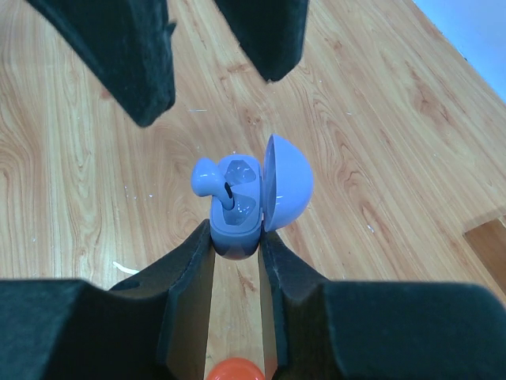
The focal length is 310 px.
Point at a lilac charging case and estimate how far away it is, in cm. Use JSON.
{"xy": [273, 195], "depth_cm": 11.3}
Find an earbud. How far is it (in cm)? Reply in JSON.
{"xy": [208, 181], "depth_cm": 11.8}
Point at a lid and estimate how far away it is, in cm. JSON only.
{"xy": [287, 185], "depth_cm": 11.3}
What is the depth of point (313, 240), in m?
0.310
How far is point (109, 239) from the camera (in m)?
0.272
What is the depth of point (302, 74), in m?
0.433
